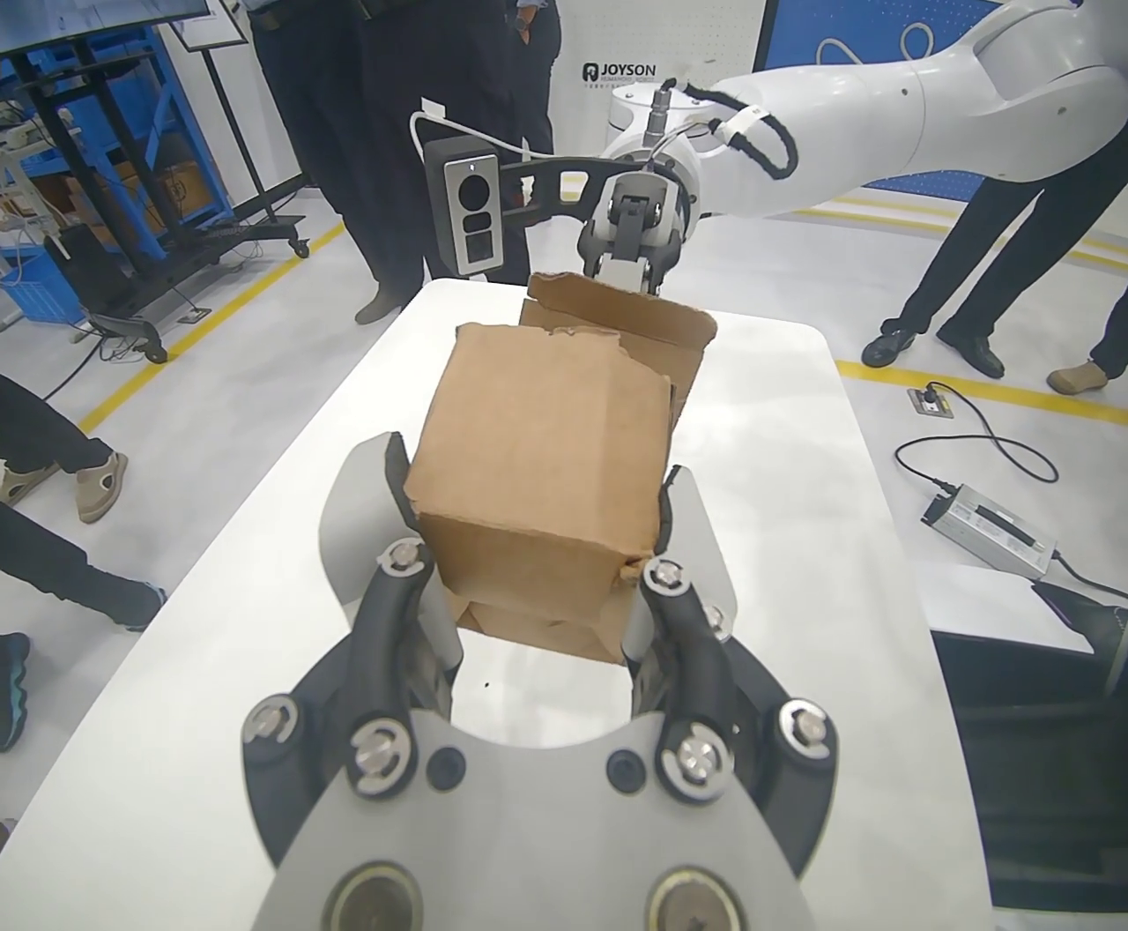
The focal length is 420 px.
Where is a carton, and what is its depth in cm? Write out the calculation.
Position in the image: (538, 470)
Endpoints: (425, 424), (658, 490)
Span in the image = √((658 − 425)² + (490 − 424)²) = 242 px
Real span ≈ 6.3 cm
Depth = focal length × real span ÷ span in the image = 420 × 6.3 ÷ 242 = 10.9 cm
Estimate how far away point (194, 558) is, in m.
1.042
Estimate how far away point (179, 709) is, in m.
0.272
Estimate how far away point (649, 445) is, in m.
0.114
